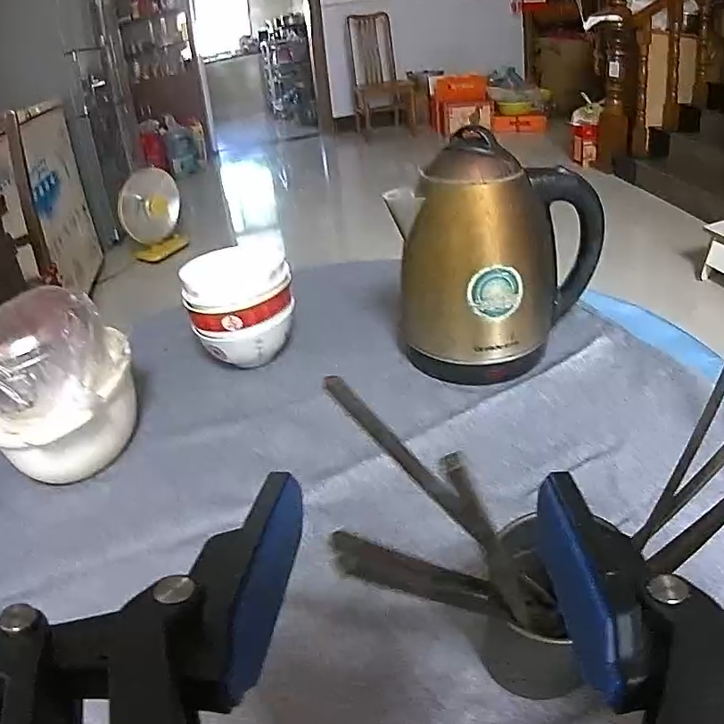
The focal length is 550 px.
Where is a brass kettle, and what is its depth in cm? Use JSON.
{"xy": [483, 298], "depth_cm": 48.6}
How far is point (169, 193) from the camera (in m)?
2.363
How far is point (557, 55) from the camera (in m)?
4.180
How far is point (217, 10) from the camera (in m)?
3.705
